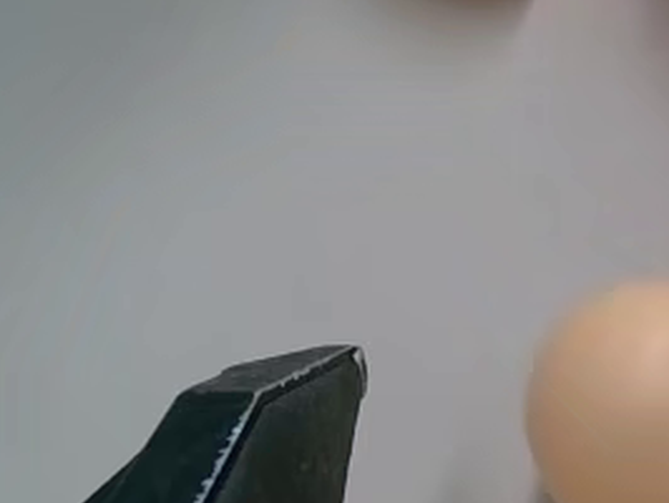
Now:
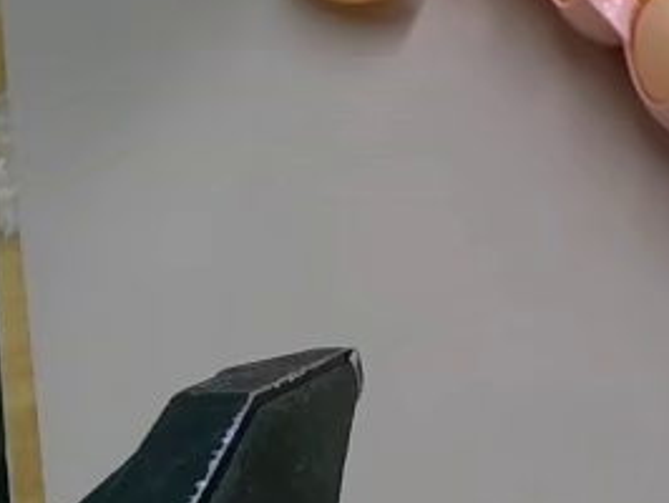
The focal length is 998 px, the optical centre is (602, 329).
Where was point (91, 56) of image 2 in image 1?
[65, 12]
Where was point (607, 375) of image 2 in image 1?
out of view
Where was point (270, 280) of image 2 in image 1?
hidden
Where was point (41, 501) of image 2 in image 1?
out of view
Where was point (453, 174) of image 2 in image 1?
[584, 255]
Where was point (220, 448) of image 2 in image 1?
on the gripper
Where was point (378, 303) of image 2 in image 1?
[460, 478]
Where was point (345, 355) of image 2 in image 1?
on the gripper
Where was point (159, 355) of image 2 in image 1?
out of view
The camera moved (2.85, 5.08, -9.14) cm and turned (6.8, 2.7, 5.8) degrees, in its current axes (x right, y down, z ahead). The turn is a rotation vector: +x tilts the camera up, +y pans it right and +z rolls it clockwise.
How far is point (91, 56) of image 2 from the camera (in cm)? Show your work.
Same point in image 1: (65, 12)
Lens distortion: too large to triangulate
Estimated depth ≈ 28.4 cm
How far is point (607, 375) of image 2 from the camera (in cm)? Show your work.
Same point in image 1: out of view, so can't triangulate
Estimated depth ≈ 23.8 cm
